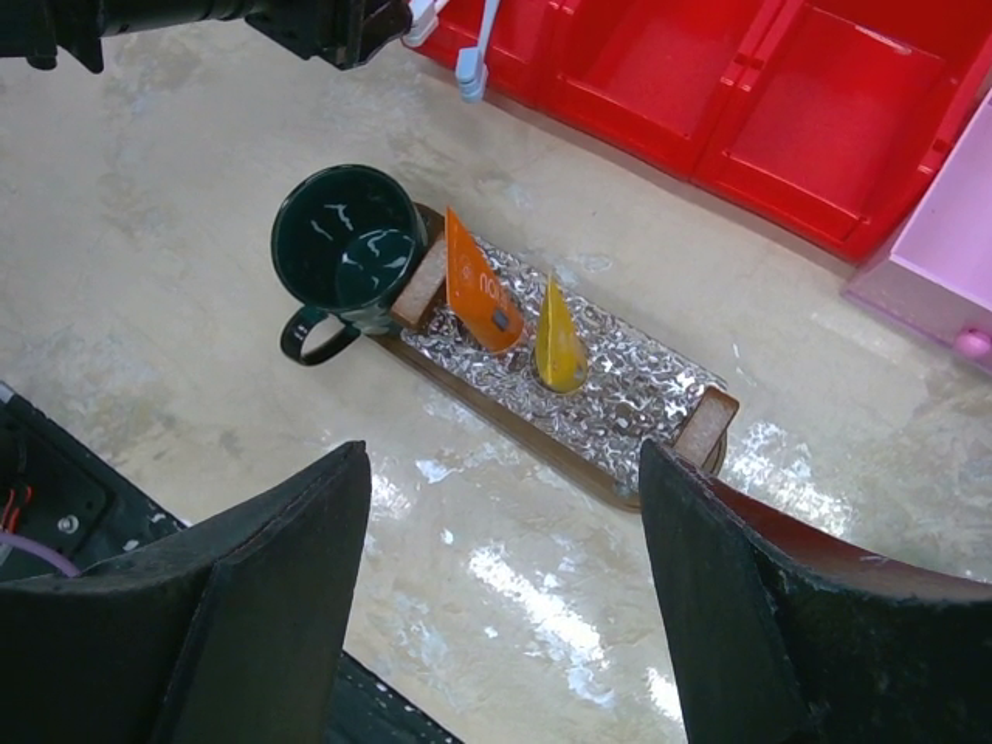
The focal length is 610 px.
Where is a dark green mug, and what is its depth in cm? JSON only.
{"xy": [349, 233], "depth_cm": 41.5}
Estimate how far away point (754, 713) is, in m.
0.079
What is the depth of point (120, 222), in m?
0.504
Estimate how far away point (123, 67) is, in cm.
52.5
